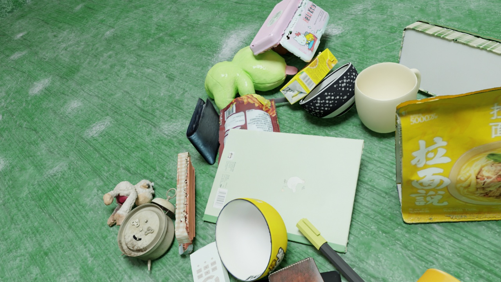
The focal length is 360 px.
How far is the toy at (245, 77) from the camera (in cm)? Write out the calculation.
Edges: (205, 89), (284, 59)
True size: about 19.1 cm
Size in pixels = sqrt((284 - 205)^2 + (89 - 59)^2) = 85 px
Distance from the camera = focal length * true size / size in pixels = 360 * 19.1 / 85 = 80.9 cm
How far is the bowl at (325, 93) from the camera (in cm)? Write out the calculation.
Edges: (310, 114), (356, 69)
True size: about 12.2 cm
Size in pixels = sqrt((356 - 310)^2 + (114 - 69)^2) = 64 px
Distance from the camera = focal length * true size / size in pixels = 360 * 12.2 / 64 = 68.6 cm
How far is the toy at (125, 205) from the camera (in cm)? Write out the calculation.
Edges: (107, 219), (153, 184)
True size: about 11.2 cm
Size in pixels = sqrt((153 - 107)^2 + (219 - 184)^2) = 58 px
Distance from the camera = focal length * true size / size in pixels = 360 * 11.2 / 58 = 69.5 cm
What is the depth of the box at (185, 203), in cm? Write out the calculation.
Edges: (185, 152), (185, 253)
True size: about 18.0 cm
Size in pixels = 253 - 152 = 101 px
Distance from the camera = focal length * true size / size in pixels = 360 * 18.0 / 101 = 64.2 cm
